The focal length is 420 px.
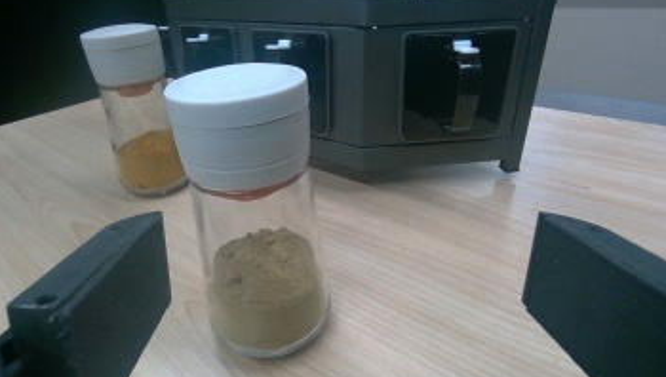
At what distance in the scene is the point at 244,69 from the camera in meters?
0.192

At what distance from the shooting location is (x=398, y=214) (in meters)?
0.356

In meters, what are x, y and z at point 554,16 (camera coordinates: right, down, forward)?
(0.767, -0.597, 1.496)

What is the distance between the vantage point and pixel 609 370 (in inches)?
3.07

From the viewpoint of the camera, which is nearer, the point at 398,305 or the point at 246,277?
the point at 246,277

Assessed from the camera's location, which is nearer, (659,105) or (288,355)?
(288,355)

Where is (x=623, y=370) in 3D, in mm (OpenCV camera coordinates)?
(51, 32, 75)

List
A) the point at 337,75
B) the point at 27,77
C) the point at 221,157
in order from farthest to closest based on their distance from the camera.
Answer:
the point at 27,77, the point at 337,75, the point at 221,157

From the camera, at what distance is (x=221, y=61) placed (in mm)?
419

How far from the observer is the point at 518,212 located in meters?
0.351

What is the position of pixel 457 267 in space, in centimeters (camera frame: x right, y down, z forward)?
(8.6, 5.5, 29.2)

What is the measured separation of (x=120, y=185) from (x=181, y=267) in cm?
17.3

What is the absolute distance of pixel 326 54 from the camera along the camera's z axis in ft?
1.113

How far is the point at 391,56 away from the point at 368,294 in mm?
179

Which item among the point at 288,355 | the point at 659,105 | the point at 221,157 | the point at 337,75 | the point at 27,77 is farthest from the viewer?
the point at 659,105

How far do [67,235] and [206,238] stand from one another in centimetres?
22.2

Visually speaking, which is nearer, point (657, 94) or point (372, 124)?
point (372, 124)

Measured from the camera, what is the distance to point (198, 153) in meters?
0.168

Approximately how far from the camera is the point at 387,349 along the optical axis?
230 mm

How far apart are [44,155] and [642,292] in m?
0.597

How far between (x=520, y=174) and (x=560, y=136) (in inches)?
4.57

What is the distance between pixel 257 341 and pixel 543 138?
40.6 centimetres

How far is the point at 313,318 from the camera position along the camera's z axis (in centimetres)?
22.4
